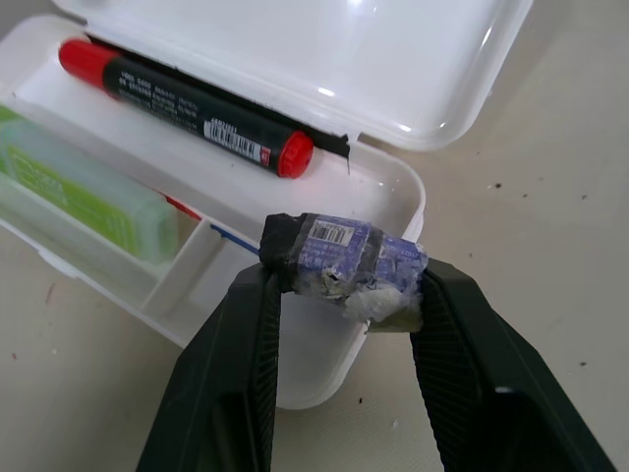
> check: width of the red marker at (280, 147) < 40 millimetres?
yes
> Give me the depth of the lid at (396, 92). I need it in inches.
~5.8 inches
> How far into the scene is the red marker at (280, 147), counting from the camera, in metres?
~0.135 metres
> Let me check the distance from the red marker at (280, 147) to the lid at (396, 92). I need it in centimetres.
~5.1 centimetres
